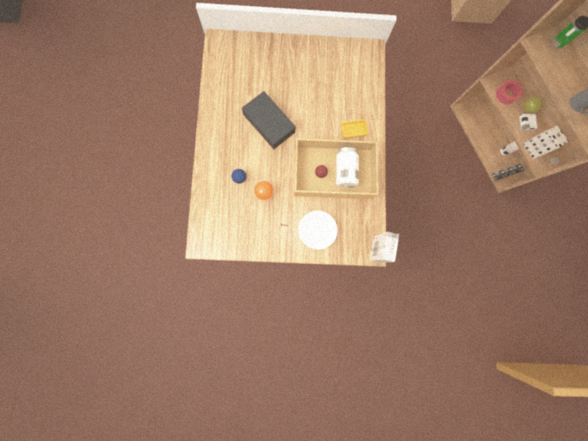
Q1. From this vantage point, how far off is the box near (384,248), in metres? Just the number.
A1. 1.04

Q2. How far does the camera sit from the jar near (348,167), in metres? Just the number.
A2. 1.15

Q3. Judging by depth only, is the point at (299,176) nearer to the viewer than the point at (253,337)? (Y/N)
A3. Y

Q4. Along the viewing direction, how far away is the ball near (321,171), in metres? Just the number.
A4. 1.18

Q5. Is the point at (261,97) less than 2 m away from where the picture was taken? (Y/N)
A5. Y

